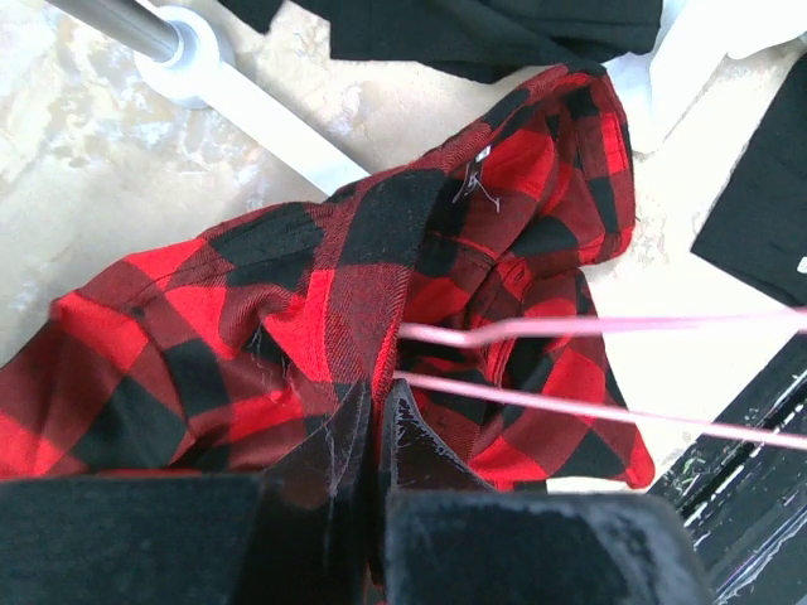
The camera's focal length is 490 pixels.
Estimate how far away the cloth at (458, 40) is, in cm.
30.9
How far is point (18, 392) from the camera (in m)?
0.209
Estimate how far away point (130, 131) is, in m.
0.348
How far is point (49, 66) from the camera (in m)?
0.342
